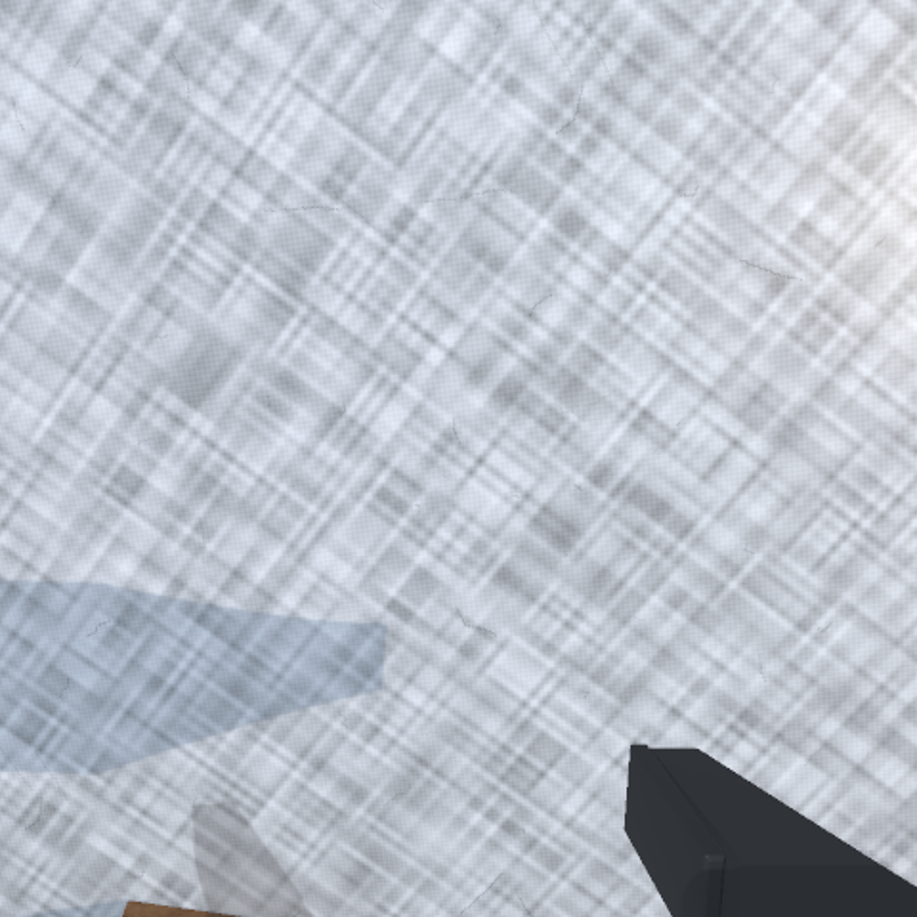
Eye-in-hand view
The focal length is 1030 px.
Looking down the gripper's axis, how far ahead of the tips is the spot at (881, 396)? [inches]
That'd be 2.0 in.
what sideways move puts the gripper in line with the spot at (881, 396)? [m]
0.105 m right.
